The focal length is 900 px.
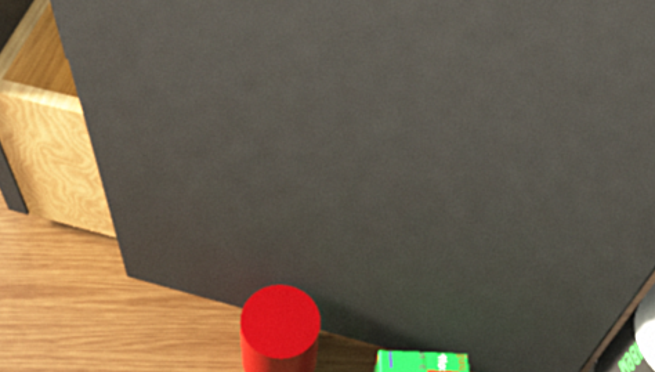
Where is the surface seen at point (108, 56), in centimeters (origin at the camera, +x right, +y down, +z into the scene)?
(-8.4, -5.0, 33.9)

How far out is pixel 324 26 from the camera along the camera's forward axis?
297mm

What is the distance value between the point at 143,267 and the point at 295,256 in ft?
0.331

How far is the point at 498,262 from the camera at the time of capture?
0.385 meters

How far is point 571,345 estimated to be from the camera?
0.426 m

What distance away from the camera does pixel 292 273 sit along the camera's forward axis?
442 millimetres

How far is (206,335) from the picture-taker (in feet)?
1.575

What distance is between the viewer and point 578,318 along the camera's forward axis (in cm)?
40.5

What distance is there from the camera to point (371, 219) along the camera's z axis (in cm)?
38.4

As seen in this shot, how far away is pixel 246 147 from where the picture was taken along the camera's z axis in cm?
36.4

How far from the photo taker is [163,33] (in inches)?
12.60

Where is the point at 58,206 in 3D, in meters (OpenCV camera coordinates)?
(-0.148, 0.011, 0.488)

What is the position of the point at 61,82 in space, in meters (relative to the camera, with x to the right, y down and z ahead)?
(-0.146, -0.057, 0.483)
